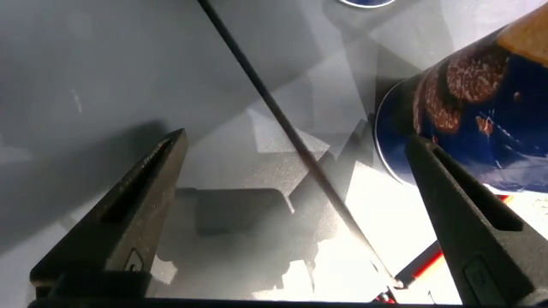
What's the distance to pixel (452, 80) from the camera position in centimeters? 10.9 cm.
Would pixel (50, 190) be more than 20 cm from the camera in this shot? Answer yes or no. No.
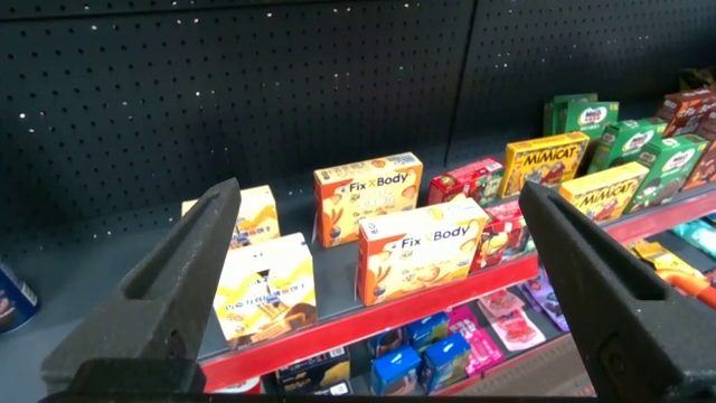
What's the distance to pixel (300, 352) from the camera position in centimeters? 49.0 cm.
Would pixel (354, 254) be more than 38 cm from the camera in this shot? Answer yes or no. Yes.
